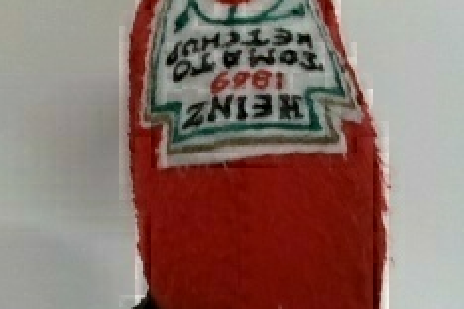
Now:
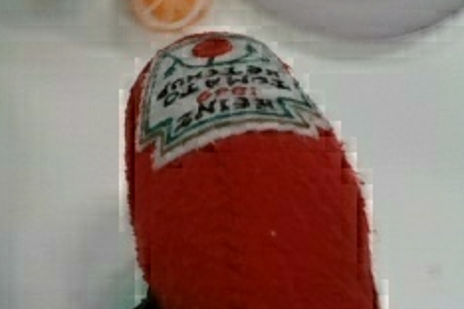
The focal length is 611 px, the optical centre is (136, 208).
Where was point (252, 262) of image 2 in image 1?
moved
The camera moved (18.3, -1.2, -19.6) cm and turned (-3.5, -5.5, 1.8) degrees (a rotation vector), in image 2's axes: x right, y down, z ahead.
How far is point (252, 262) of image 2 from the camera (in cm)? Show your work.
Match in image 1: it moved, so can't triangulate
Depth ≈ 12.8 cm
